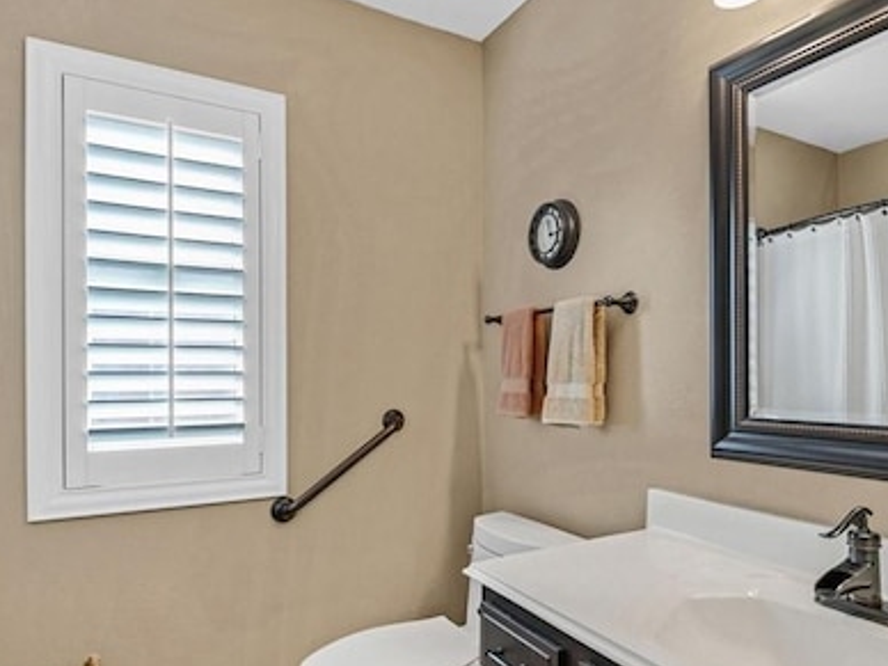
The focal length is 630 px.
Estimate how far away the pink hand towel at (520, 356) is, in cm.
199.1
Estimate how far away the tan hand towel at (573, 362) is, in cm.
177.4
